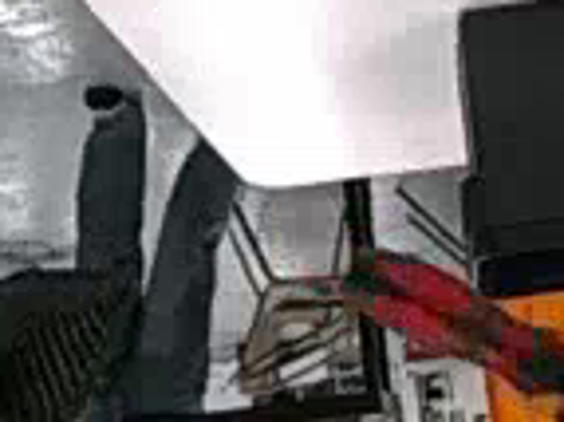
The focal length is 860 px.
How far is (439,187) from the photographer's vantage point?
333.0 cm

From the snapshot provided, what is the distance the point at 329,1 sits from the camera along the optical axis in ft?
1.53

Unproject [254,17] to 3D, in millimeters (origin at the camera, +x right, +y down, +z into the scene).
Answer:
(-15, -108, 479)

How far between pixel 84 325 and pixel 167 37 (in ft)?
1.16

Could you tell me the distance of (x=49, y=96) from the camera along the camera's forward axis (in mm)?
2368

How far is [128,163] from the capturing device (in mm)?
2295

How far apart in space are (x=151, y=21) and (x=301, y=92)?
13.7cm

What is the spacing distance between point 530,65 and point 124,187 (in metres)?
1.90

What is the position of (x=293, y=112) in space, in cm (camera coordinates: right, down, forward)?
(0.9, -7.2, 62.2)

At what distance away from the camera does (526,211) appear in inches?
17.13

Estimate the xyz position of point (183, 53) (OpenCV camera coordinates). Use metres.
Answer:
(-0.058, -0.095, 0.519)

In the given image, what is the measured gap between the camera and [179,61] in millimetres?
531

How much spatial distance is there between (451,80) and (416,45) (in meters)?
0.07

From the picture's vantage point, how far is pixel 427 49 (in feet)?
1.74

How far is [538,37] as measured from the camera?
465mm

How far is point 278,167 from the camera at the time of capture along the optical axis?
29.12 inches

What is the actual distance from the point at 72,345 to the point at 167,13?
0.33 meters

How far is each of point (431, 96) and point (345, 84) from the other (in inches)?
2.83
